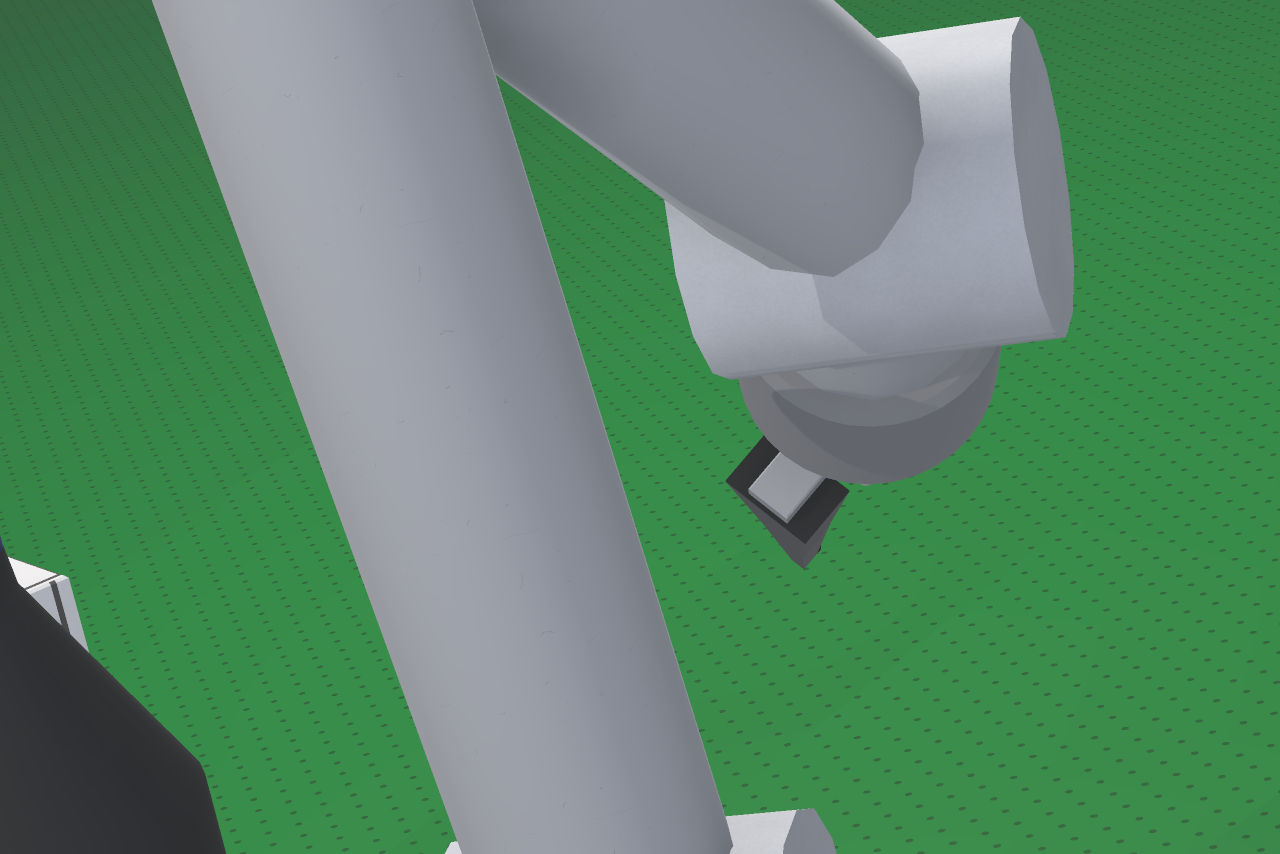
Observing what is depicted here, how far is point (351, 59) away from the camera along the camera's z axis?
0.69 m

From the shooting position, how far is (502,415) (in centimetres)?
74.0

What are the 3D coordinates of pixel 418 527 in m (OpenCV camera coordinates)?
(-0.045, 0.021, 0.751)

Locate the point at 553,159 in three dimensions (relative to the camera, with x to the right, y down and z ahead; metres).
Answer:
(-0.053, -0.163, 2.236)

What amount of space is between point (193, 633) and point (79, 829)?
81.3cm

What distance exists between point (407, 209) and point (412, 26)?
0.04m

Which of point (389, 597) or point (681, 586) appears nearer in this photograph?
point (389, 597)

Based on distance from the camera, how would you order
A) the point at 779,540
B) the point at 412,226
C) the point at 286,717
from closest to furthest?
the point at 412,226 → the point at 779,540 → the point at 286,717

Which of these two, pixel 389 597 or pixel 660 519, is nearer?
pixel 389 597

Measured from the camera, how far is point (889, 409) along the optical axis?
95.3 centimetres

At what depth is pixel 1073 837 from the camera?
47.94 inches

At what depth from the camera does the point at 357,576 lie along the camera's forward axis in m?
1.60

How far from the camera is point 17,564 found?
3.467 feet

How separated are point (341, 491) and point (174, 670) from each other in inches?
31.21

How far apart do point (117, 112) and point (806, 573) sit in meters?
1.25

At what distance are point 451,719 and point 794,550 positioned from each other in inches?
13.02

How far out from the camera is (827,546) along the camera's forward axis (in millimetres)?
1519

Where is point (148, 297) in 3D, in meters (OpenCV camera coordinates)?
(-0.285, -0.075, 2.123)

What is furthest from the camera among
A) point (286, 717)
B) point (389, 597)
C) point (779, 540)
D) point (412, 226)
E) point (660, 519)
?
point (660, 519)

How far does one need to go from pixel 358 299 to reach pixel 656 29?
9.5 centimetres

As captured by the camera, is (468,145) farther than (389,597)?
No

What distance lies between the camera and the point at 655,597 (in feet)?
2.60

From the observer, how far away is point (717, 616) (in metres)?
1.47
